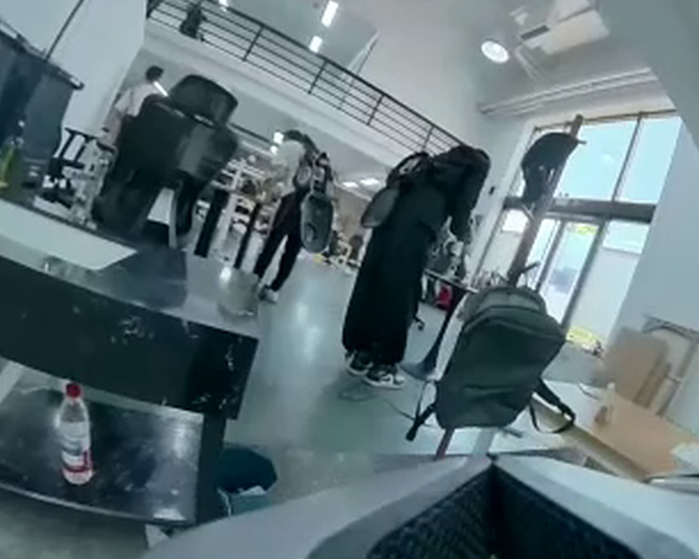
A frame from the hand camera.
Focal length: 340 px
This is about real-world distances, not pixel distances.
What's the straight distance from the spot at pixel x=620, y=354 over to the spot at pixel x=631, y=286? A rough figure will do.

The spot at pixel x=620, y=354 and the spot at pixel x=631, y=286 are 3 ft apart.

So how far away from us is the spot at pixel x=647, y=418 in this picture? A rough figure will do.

In this image, the depth of the spot at pixel x=647, y=418 is roughly 4 ft.

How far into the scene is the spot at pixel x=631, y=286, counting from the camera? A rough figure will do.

The camera is separated from the spot at pixel x=631, y=286 by 10 ft.

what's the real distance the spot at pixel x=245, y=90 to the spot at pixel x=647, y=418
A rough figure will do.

The distance of the spot at pixel x=245, y=90 from the spot at pixel x=647, y=418 is about 21 ft.

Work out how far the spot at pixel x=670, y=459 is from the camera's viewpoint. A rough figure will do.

The image puts the spot at pixel x=670, y=459 at a depth of 2 ft.

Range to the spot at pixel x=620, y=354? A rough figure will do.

The depth of the spot at pixel x=620, y=354 is 10 ft.

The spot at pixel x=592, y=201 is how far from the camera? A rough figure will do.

The image puts the spot at pixel x=592, y=201 at a depth of 14 ft.

